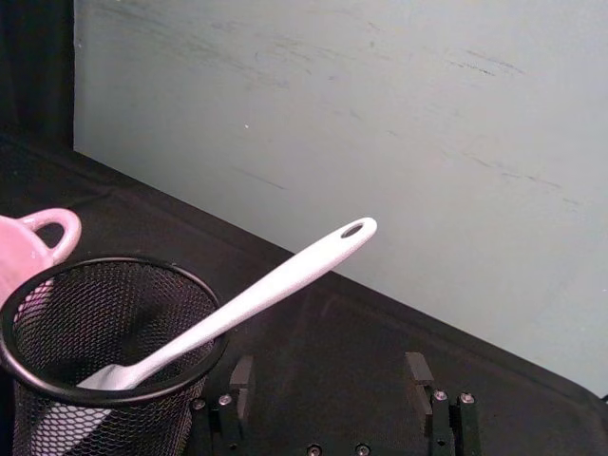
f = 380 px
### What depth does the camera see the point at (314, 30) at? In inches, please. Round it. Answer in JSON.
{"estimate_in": 25}

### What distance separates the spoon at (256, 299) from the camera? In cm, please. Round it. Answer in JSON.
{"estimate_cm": 16}

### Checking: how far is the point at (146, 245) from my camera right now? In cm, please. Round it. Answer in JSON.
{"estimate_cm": 38}

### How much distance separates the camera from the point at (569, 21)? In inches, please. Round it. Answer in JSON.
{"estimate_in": 21}

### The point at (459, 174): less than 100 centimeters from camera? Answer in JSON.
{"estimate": true}

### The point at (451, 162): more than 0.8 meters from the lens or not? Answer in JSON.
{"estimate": false}

